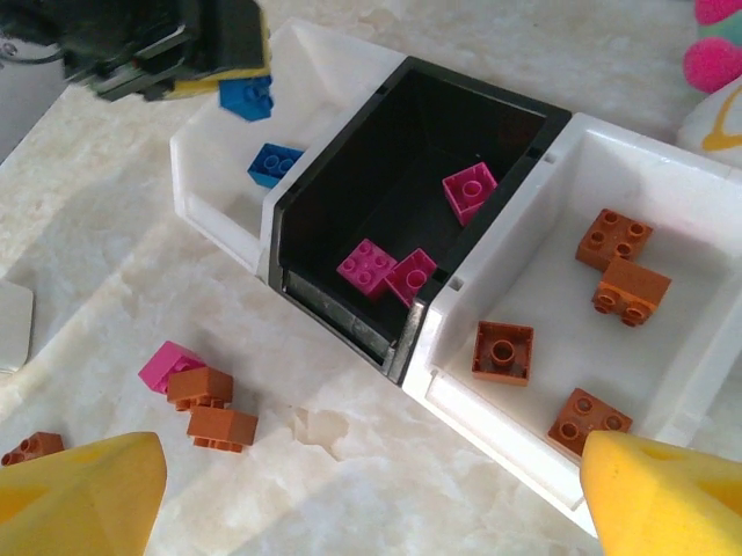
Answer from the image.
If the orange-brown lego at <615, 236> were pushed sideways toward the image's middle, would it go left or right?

left

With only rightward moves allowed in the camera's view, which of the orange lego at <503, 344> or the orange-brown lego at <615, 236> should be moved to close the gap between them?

the orange lego

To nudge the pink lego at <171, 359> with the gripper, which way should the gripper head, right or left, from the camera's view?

left

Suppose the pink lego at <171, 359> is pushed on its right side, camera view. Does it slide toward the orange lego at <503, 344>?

no

